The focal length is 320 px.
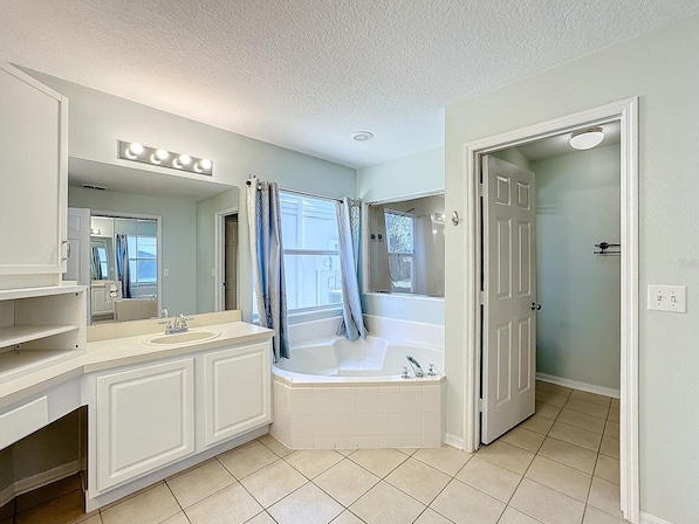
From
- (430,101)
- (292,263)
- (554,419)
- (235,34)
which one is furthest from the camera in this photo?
(292,263)

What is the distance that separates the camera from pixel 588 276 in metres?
3.21

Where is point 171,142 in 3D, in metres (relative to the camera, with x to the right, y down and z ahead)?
(-1.30, -0.88, 2.37)

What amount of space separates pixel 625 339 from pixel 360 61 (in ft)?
6.42

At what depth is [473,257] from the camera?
2.14m

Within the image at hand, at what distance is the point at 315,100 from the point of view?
84.5 inches

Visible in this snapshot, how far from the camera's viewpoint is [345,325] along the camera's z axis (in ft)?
11.4

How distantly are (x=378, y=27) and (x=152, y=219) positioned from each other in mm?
1958

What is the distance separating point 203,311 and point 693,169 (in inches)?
119

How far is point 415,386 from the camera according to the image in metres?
2.22

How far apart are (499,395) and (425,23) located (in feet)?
7.64

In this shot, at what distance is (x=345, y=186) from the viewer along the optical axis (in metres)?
3.65

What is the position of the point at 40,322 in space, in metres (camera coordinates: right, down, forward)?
(-1.64, 0.32, 1.71)

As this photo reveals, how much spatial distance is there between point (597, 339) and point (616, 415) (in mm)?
741

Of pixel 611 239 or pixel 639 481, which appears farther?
pixel 611 239

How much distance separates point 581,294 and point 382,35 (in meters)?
3.11

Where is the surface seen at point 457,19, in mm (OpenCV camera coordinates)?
(474, -1068, 1428)

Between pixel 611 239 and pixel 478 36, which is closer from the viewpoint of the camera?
pixel 478 36

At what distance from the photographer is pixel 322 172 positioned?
3.39 m

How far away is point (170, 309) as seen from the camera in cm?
243

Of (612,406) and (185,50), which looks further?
(612,406)

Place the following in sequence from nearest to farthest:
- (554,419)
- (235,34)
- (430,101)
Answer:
(235,34), (430,101), (554,419)

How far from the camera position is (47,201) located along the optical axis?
60.5 inches
